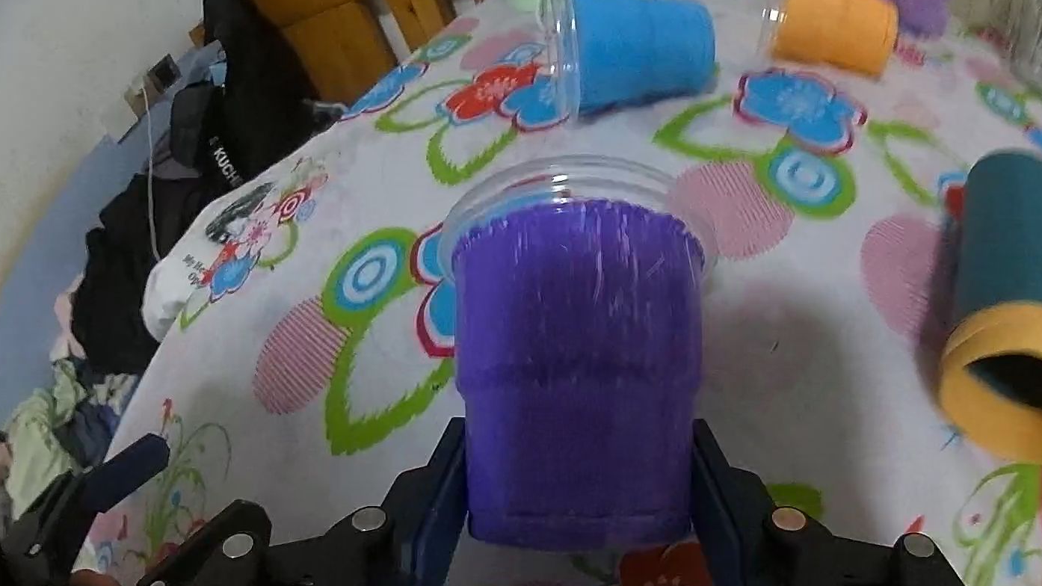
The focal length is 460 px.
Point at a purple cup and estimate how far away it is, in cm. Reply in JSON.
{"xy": [578, 371], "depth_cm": 8.9}
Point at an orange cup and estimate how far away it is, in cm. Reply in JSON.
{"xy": [836, 19], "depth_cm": 19.0}
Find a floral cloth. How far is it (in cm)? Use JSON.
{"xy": [798, 341], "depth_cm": 14.2}
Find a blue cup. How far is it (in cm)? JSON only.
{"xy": [634, 45], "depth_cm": 18.9}
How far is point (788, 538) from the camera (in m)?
0.068
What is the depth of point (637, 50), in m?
0.190
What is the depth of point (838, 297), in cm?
14.7
